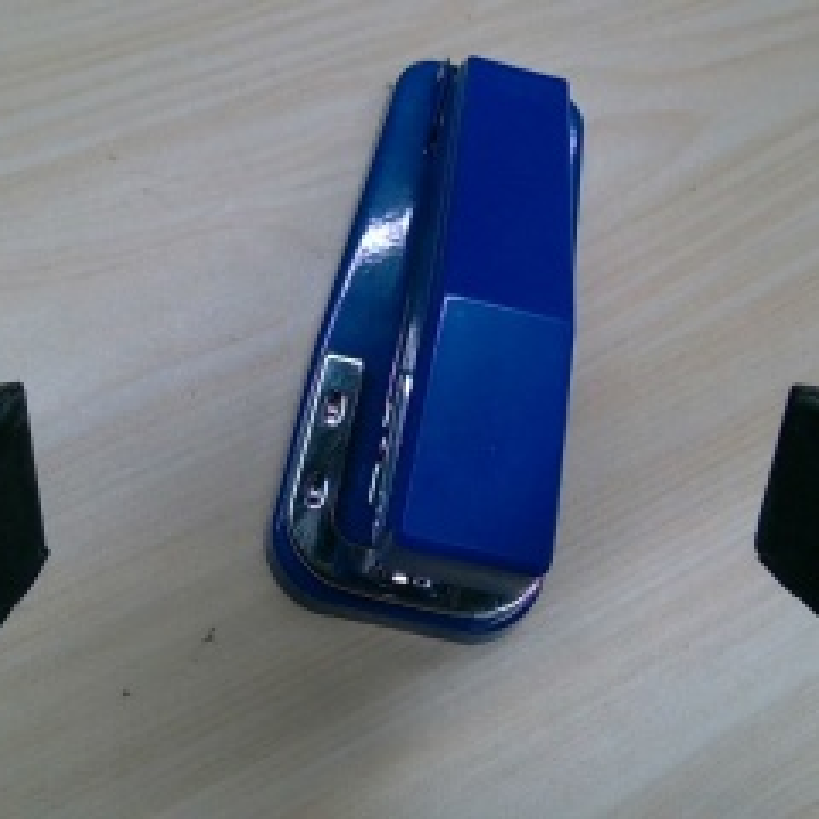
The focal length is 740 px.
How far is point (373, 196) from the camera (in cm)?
17.7
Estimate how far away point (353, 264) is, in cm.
17.2
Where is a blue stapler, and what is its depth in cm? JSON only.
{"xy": [414, 513], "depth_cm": 11.5}
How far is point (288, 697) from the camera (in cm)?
15.2
